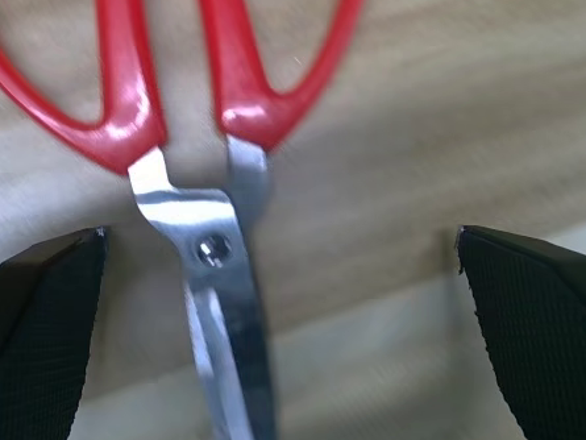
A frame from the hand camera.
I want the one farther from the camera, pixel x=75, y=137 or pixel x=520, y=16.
pixel x=520, y=16
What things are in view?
A pair of scissors on a wood-patterned surface, with two dark gripper fingers at the edges.
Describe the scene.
A close, slightly blurry view looks down on a streaky beige and grey surface like wood. A tool with red loops and shiny metal blades lies on the left side, partly cut off by the frame. Dark, ridged gripper fingers reach in from the left and right edges.
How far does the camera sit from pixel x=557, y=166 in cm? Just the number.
12.2
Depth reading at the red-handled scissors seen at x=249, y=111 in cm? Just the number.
10.0
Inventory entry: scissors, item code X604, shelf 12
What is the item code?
X604
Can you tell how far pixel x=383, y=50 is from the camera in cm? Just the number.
11.0
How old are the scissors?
The photo can't show their age.
